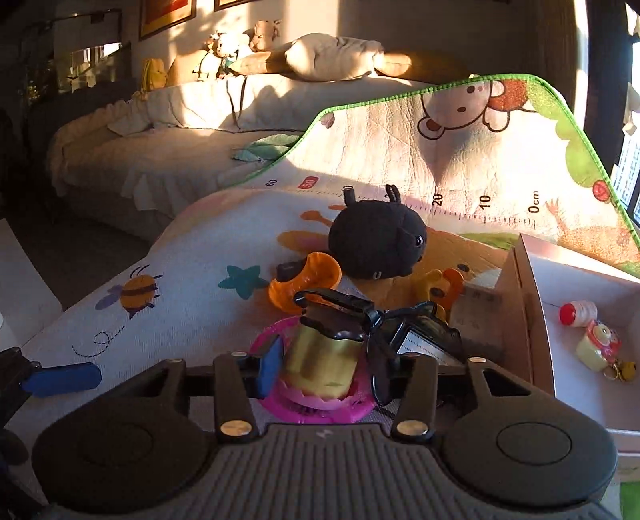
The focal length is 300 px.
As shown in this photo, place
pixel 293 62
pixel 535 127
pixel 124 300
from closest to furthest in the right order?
1. pixel 124 300
2. pixel 535 127
3. pixel 293 62

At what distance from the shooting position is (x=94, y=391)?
151 millimetres

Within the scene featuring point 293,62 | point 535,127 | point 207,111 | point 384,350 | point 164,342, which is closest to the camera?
point 384,350

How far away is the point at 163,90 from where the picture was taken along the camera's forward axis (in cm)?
144.8

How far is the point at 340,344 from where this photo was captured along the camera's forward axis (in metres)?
0.134

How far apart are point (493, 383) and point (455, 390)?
13mm

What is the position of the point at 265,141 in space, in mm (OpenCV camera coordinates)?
(-176, -383, 826)

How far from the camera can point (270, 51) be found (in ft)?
3.815

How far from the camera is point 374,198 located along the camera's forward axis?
0.600 metres

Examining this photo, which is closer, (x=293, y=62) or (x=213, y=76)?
(x=293, y=62)

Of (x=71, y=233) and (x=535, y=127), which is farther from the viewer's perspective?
(x=71, y=233)

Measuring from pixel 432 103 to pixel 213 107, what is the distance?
1285 mm

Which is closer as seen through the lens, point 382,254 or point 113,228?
point 382,254

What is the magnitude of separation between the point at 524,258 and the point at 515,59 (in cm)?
107.5

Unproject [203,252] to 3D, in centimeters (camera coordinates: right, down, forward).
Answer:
(-12.6, -1.8, 29.3)

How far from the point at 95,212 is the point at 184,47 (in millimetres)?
1260

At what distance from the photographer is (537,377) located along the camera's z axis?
0.123m

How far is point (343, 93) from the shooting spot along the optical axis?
1.029 metres

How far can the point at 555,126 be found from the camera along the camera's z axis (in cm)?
37.8

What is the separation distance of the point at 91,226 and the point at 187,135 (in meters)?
0.790

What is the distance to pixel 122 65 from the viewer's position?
5.432 ft

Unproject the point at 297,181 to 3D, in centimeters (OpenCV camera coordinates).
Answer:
(-6.6, -21.8, 71.0)

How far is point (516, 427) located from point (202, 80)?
189.9 centimetres
